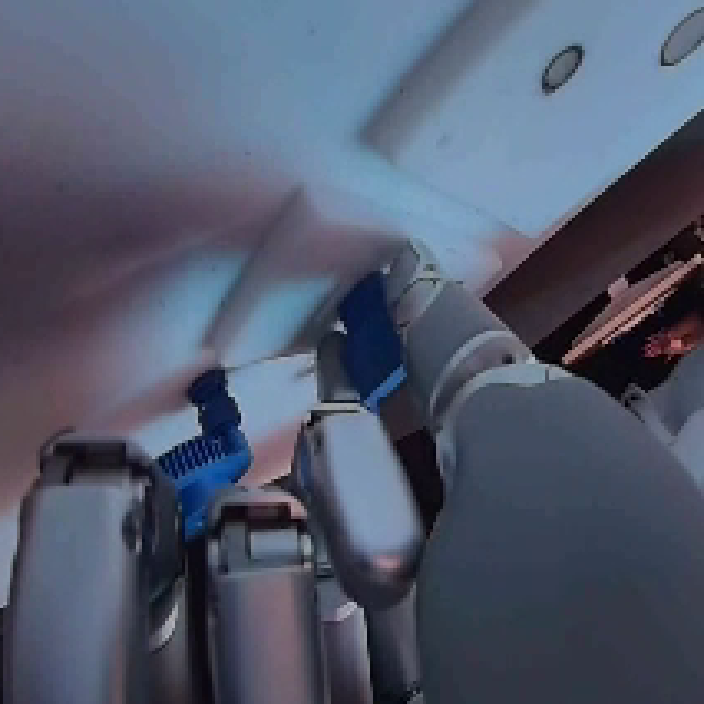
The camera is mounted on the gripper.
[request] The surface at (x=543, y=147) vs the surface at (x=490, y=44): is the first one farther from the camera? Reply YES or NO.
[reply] YES
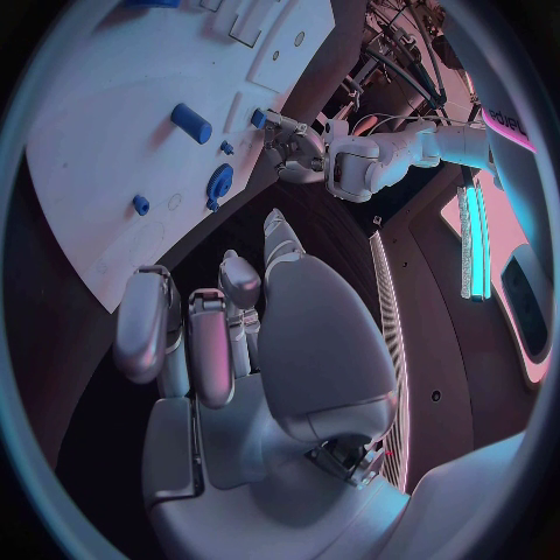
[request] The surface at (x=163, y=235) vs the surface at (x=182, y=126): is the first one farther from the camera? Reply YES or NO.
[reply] YES
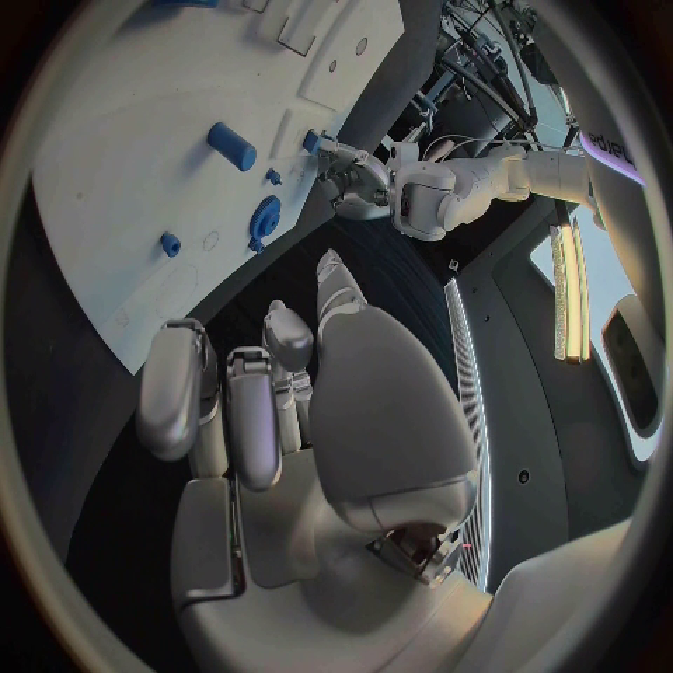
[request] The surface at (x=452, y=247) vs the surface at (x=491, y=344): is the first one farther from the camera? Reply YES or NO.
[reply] YES
